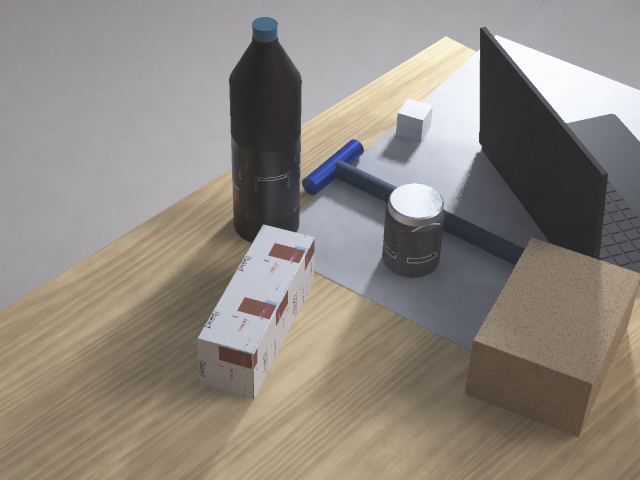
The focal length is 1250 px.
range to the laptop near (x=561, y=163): 1.5 meters.
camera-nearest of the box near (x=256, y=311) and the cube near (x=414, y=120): The box.
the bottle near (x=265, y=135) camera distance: 1.5 meters.
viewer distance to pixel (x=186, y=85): 3.2 meters.
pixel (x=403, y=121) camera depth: 1.8 meters.
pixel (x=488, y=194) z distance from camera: 1.7 meters.
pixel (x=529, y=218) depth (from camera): 1.7 meters.
